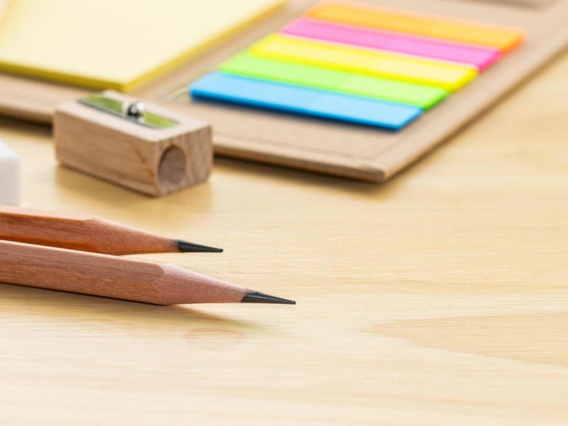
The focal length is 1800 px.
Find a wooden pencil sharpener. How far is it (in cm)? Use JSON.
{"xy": [132, 142], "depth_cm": 29.2}
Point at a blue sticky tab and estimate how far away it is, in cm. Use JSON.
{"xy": [302, 101], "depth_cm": 31.4}
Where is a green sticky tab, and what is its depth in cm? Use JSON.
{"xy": [333, 79], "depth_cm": 32.1}
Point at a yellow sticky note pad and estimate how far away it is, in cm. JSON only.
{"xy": [83, 19], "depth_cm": 34.9}
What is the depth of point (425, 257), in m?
0.27
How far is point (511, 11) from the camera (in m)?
0.36
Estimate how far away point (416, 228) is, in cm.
27.9
